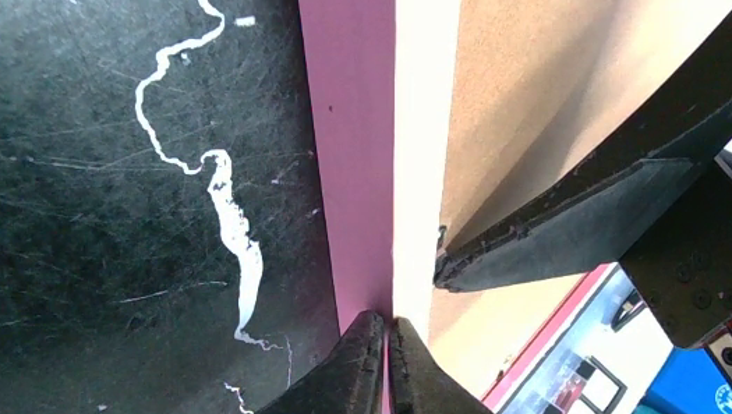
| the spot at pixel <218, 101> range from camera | 9 centimetres |
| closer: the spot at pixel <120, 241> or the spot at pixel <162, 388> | the spot at pixel <120, 241> |
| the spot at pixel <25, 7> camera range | 7 centimetres |
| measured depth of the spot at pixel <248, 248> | 12 centimetres |
